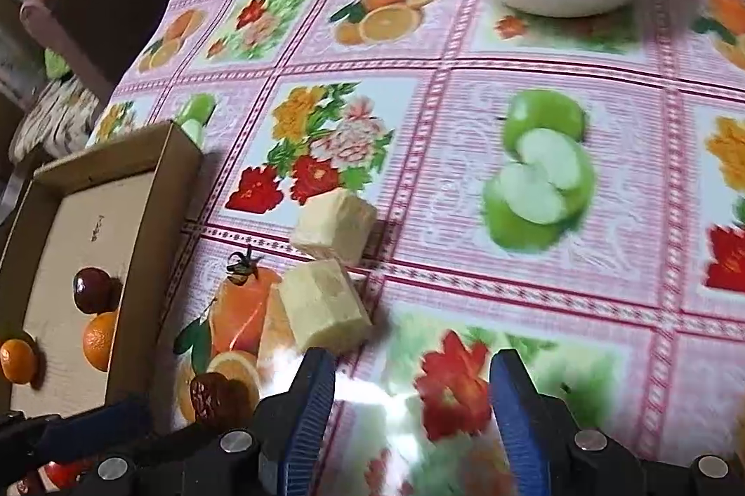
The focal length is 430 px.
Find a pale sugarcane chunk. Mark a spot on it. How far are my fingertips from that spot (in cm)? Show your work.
Where the fingertips would meet: at (412, 367), depth ~ 12.9 cm
Pale sugarcane chunk: at (325, 311), depth ~ 16.0 cm
Forward = object depth - fingertip depth = 16.0 - 12.9 = 3.1 cm
Right of the fingertips ~ -3.3 cm
Down from the fingertips ~ -1.3 cm
Straight-line distance = sqrt(forward**2 + right**2 + down**2) = sqrt(3.1**2 + (-3.3)**2 + (-1.3)**2) = 4.7 cm
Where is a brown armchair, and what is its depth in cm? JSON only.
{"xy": [99, 3], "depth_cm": 88.2}
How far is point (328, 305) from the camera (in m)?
0.161
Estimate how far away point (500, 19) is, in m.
0.233
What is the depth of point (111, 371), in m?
0.167
